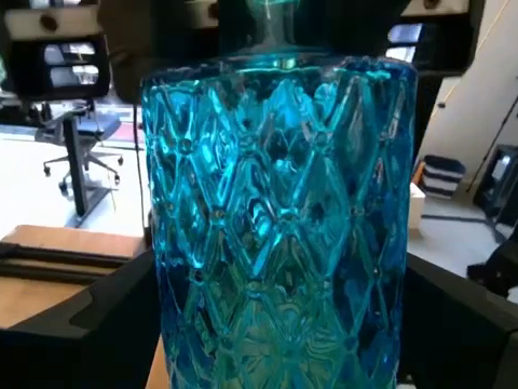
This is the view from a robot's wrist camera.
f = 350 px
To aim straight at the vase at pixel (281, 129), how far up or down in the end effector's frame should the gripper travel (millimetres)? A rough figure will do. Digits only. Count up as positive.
45
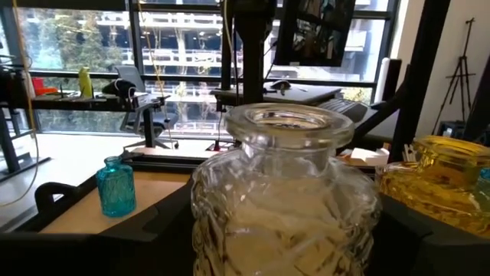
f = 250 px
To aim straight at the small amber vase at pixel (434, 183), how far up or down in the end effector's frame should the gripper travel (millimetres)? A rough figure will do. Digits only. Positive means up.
-23
